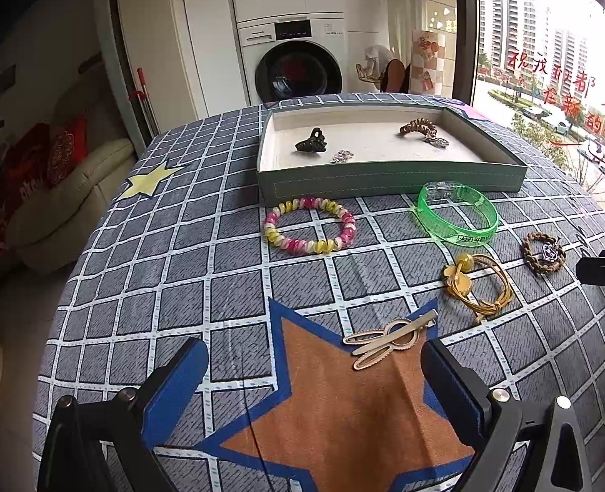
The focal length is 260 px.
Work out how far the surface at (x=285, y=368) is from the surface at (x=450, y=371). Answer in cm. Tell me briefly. Straight line: 8.5 centimetres.
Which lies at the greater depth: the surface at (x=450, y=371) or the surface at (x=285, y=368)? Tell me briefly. The surface at (x=285, y=368) is further away.
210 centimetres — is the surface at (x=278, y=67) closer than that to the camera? yep
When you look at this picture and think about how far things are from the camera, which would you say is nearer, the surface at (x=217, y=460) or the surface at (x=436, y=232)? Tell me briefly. That would be the surface at (x=217, y=460).
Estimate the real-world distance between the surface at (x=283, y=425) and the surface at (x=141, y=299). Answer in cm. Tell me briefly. Straight line: 14.2 centimetres.
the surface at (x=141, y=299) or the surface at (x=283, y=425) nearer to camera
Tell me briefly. The surface at (x=283, y=425), I think.
